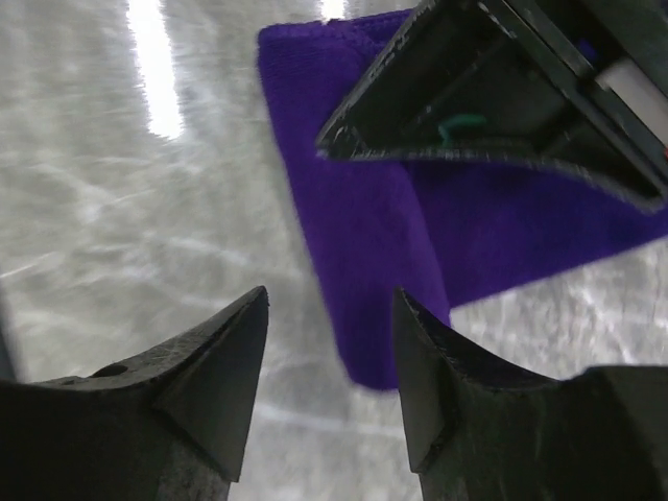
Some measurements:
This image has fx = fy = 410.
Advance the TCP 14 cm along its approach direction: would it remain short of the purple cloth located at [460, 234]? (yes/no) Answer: no
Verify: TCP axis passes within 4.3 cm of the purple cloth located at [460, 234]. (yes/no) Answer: no
